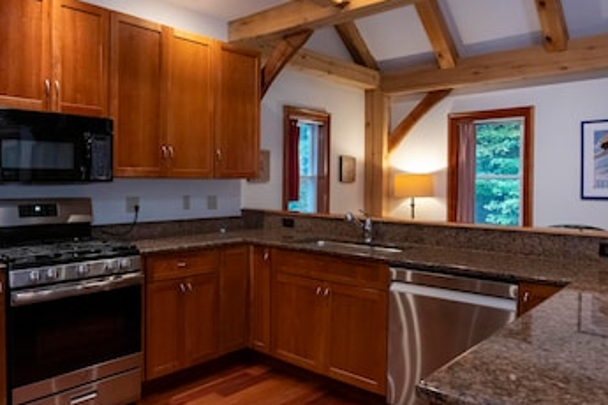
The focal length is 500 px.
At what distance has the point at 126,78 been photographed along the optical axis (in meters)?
2.93

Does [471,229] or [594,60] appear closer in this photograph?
[471,229]

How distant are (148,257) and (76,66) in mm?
1163

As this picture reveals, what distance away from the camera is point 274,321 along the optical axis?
3345 mm

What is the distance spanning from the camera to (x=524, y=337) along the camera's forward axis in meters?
1.40

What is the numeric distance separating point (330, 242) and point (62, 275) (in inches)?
75.2

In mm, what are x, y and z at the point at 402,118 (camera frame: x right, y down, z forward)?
(1175, -1051, 6815)

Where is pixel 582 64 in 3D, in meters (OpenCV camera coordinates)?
(2.48, -1.26, 5.32)

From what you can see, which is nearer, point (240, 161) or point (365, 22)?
point (240, 161)

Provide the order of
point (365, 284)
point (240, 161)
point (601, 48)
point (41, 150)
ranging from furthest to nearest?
point (601, 48) → point (240, 161) → point (365, 284) → point (41, 150)

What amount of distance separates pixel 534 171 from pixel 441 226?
10.3 ft

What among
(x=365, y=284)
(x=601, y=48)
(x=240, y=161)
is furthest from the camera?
(x=601, y=48)

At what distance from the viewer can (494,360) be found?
3.96 feet

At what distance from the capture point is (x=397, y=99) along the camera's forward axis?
268 inches

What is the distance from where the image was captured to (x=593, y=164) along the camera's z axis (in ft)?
18.9

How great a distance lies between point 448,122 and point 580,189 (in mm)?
1540

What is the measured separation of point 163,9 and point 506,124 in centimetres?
428

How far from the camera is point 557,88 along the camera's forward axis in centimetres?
598

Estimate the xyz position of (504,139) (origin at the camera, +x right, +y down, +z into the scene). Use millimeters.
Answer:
(2176, -690, 6288)

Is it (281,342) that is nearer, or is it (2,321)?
(2,321)

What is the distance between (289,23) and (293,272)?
5.74 ft

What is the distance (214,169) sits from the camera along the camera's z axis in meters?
3.54

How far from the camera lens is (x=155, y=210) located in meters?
3.51
